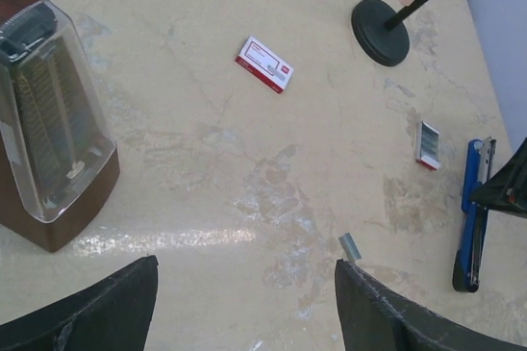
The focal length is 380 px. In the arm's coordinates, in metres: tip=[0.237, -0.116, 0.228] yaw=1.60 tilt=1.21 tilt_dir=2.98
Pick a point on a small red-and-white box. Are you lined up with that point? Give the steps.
Small red-and-white box: pixel (257, 58)
Going straight down, the gripper lands at: (140, 300)
Gap right in the picture ~ 0.102 m
Gap up in the picture ~ 0.286 m
Picture right, in the arm's axes = (cos(yaw), sin(yaw)) = (cos(1.60), sin(1.60)) = (-0.029, 1.000)
Picture up, in the arm's axes = (-sin(yaw), cos(yaw)) = (-1.000, -0.029)
Move = gap right * picture right + gap up * picture up = 0.102 * (-0.029, 1.000) + 0.286 * (-1.000, -0.029) = (-0.289, 0.094) m
Target = tip + move = (0.237, -0.116) + (-0.289, 0.094) = (-0.052, -0.022) m
Length of the move = sqrt((-0.289)**2 + 0.094**2) = 0.304 m
Lined up (within 0.02 m)? 0.304 >= 0.02, so no
